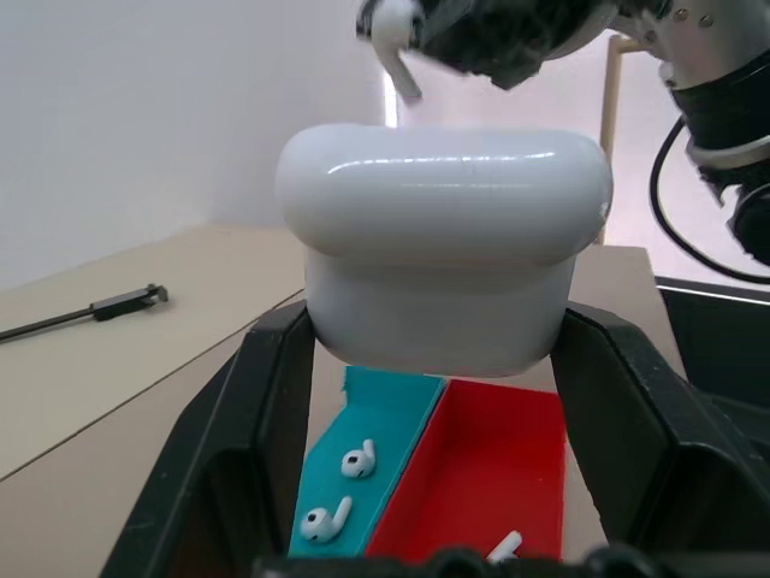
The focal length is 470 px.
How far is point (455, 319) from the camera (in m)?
0.087
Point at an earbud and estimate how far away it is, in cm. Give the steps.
Position in the image: (319, 529)
Edges: (301, 533), (348, 514)
Size in pixels = √((348 - 301)² + (533 - 514)²) = 51 px
Physical size ≈ 2.4 cm
Distance from the camera = focal length · physical size / size in pixels = 470 · 2.4 / 51 = 22.1 cm
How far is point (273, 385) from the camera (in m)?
0.068
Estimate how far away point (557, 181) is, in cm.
6.8
